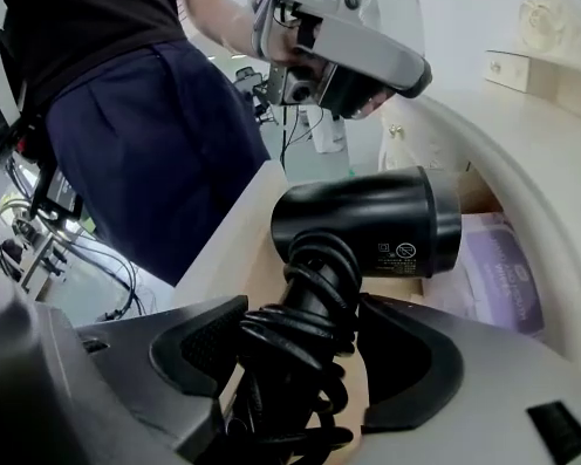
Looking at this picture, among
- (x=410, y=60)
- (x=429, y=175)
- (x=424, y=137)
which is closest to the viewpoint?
(x=410, y=60)

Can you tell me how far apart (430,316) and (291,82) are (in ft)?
0.654

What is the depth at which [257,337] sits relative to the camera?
0.273 ft

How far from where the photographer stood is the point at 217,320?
0.267ft

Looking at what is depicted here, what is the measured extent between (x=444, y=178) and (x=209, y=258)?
18.0cm

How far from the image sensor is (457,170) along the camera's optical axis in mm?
150

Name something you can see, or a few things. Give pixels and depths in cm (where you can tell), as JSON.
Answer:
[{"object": "open drawer", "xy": [223, 247], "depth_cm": 14.2}, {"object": "pale purple packet", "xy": [497, 271]}]

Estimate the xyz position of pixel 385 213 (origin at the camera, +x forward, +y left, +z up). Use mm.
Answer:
(97, -57, 10)

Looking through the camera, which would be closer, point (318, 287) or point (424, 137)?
point (318, 287)

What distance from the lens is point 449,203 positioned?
8.1cm

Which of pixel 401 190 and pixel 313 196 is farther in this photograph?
pixel 313 196

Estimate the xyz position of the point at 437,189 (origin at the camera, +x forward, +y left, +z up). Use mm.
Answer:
(86, -90, 24)

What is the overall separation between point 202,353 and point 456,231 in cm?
14.9

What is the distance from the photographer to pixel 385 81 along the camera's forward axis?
7.5cm

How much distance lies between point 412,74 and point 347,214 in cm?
9.5

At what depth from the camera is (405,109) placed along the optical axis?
0.766 ft

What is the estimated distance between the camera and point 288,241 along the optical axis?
0.129 metres

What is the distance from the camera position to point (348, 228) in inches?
4.22
